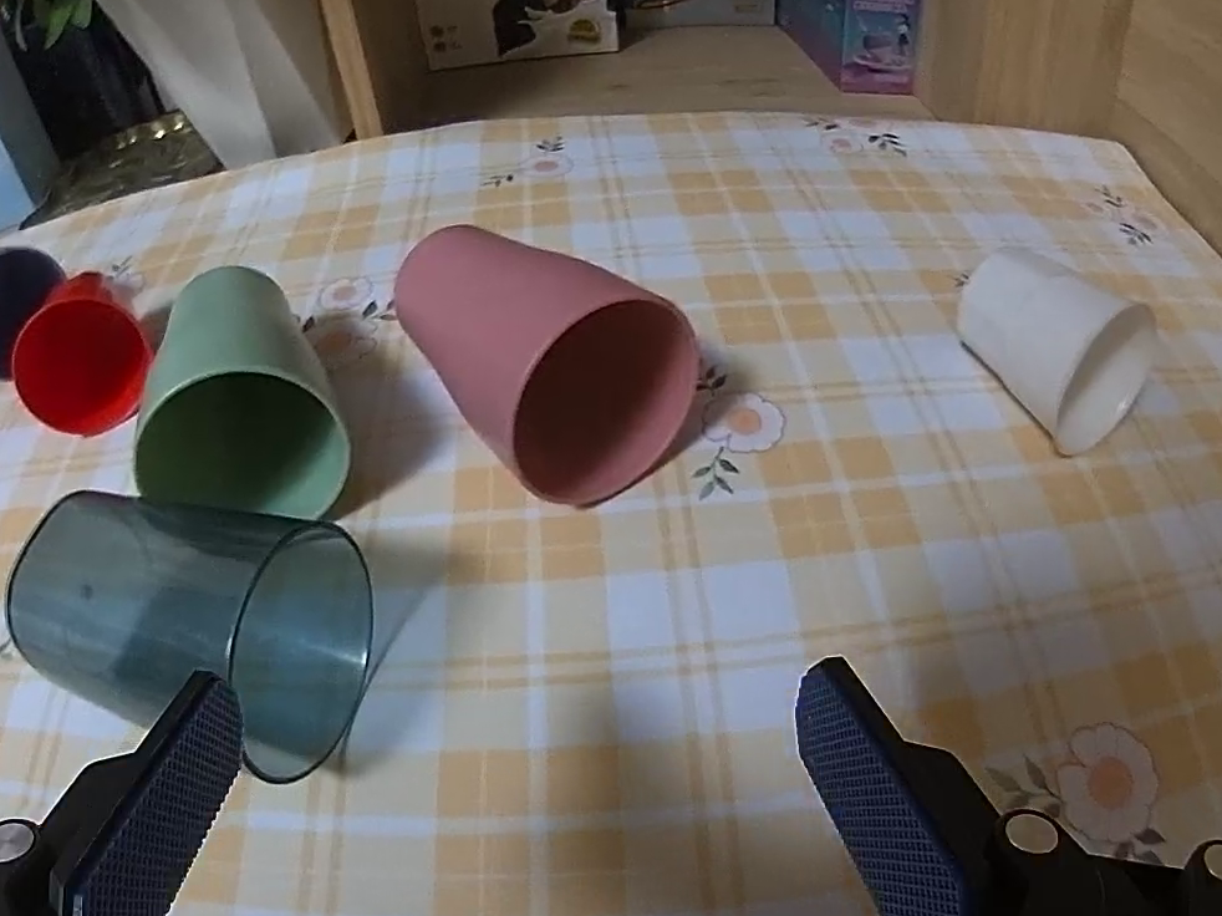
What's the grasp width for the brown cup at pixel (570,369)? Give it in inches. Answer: 2.5 in
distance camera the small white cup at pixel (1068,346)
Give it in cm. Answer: 20.7 cm
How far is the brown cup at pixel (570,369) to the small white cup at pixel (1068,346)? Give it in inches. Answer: 7.0 in
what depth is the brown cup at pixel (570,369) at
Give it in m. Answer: 0.271 m
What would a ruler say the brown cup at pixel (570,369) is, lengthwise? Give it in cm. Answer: 11.4 cm
